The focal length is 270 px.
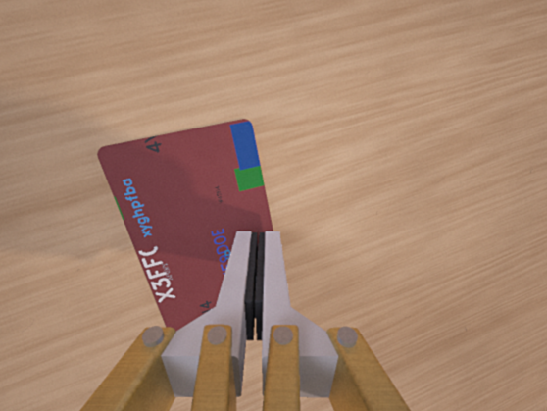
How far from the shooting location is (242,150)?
0.10 m

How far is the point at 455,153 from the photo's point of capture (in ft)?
0.42

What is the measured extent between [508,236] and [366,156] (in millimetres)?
110

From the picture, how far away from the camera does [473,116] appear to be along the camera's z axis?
125 millimetres

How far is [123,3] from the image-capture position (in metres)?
0.08

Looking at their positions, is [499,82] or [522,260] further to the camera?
[522,260]

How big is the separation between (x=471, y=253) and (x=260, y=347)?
12.7 cm

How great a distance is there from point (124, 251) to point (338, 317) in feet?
0.35

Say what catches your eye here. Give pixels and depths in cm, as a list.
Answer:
- card (188, 209): 10.1 cm

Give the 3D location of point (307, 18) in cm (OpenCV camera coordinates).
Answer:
(1.2, -6.6, 9.4)

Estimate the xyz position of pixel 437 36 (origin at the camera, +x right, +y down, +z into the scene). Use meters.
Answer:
(0.067, -0.069, 0.109)

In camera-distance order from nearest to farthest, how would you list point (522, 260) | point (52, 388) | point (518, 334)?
point (52, 388) → point (522, 260) → point (518, 334)

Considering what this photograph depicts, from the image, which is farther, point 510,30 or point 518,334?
point 518,334

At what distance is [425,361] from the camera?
0.17 metres

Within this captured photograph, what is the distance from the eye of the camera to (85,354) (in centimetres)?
10.7

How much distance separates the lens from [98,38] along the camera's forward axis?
80mm

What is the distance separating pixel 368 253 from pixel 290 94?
8.3 cm

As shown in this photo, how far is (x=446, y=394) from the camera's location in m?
0.18
